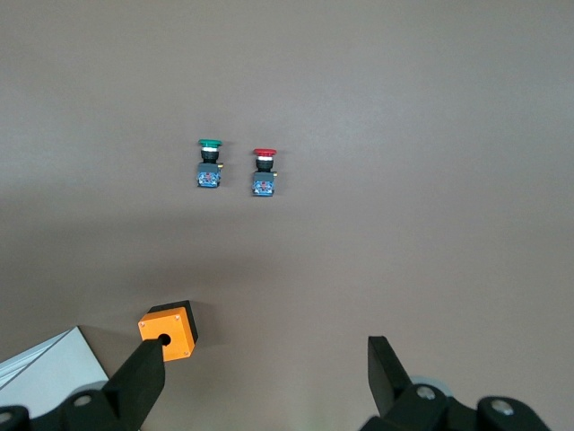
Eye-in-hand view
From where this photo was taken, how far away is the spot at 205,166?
Somewhere near 57.2 centimeters.
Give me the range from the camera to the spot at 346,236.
Approximately 62.7 centimeters.
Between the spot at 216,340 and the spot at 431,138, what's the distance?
Looks like 53.6 centimeters.
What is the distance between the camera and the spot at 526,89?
Depth: 59.5 centimeters.
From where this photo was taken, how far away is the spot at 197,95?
Maybe 57.9 centimeters.
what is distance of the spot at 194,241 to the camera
Close to 61.8 centimeters.
